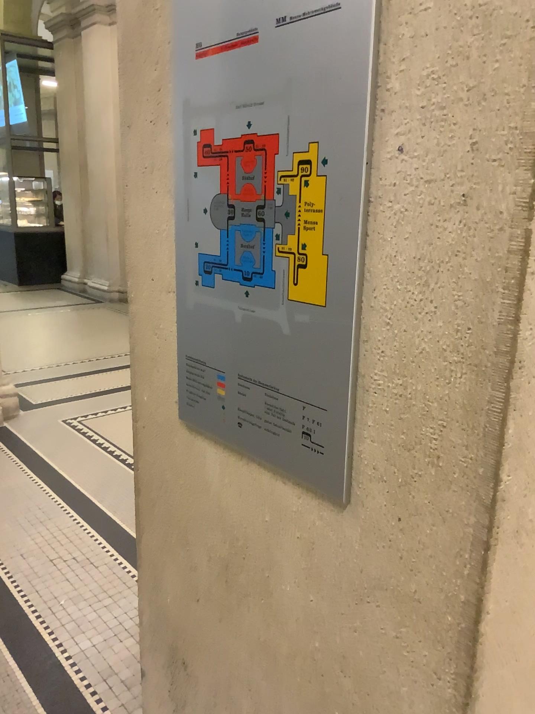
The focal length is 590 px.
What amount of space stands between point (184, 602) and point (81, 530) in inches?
72.1

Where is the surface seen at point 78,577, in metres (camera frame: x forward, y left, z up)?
(2.53, 0.80, -0.97)

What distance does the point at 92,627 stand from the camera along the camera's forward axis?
223 centimetres

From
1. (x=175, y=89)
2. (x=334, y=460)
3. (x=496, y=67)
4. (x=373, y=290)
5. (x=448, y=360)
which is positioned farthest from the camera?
(x=175, y=89)

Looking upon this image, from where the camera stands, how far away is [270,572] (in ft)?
3.28

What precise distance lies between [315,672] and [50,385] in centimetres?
437

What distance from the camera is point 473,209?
24.6 inches

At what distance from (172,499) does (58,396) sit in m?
3.80

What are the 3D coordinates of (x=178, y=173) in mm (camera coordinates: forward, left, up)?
(1014, 150, 301)

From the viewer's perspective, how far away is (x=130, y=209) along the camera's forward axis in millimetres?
1176

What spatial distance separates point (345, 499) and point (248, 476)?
0.22 metres

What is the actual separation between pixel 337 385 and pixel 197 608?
2.22ft

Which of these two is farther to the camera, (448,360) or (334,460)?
(334,460)

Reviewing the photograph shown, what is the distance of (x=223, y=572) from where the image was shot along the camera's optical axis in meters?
1.12

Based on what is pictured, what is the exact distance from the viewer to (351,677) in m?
0.88

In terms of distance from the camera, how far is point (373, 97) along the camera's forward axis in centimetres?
70

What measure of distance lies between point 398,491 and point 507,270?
31 centimetres

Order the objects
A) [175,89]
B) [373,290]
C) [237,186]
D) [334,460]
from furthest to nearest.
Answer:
[175,89], [237,186], [334,460], [373,290]

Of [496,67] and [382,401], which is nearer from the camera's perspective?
[496,67]

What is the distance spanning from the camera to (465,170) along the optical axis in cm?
63

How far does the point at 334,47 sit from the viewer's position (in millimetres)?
723

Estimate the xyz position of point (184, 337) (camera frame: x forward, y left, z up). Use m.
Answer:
(1.08, 0.15, 0.02)

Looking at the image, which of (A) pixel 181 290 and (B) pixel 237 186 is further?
(A) pixel 181 290
